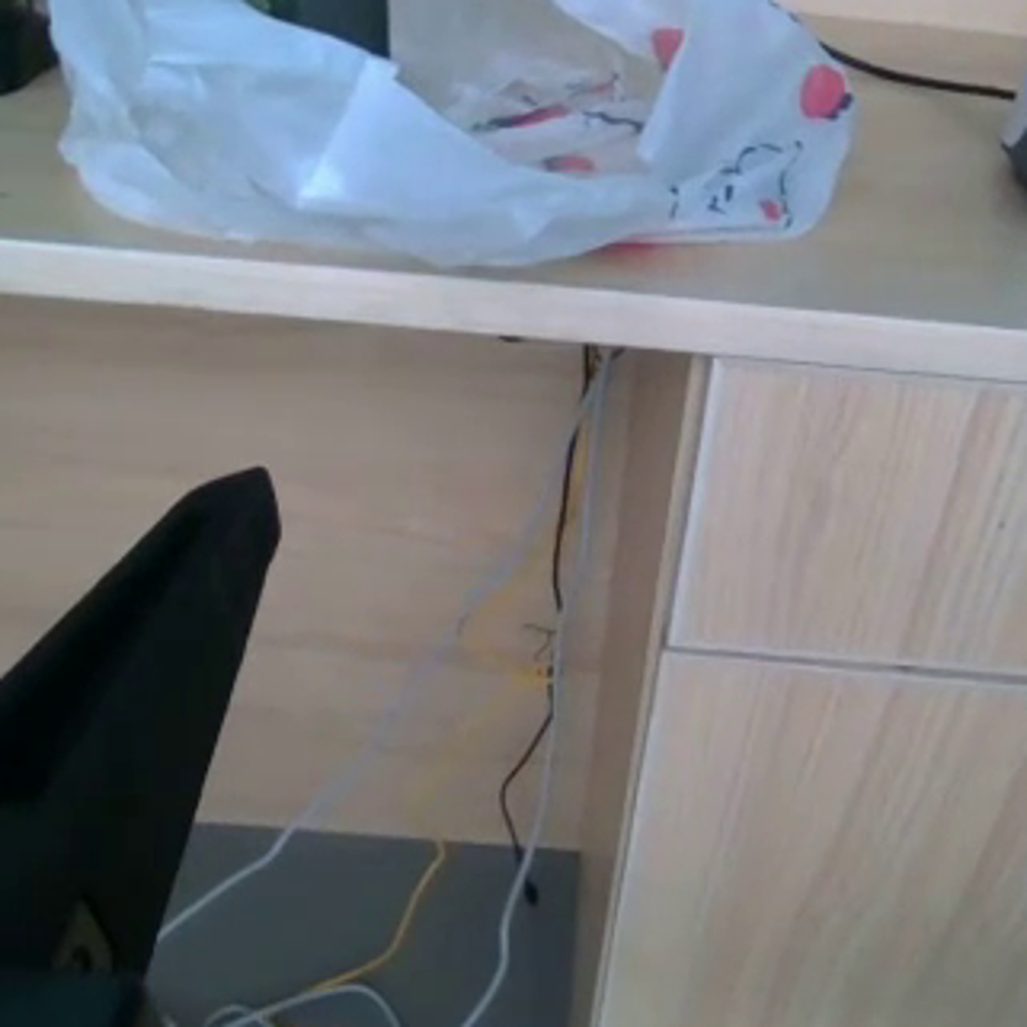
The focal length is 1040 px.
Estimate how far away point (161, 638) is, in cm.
9.5
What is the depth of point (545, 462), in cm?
87.3
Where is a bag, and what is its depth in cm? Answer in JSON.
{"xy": [603, 107], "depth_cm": 45.5}
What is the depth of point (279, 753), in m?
1.131
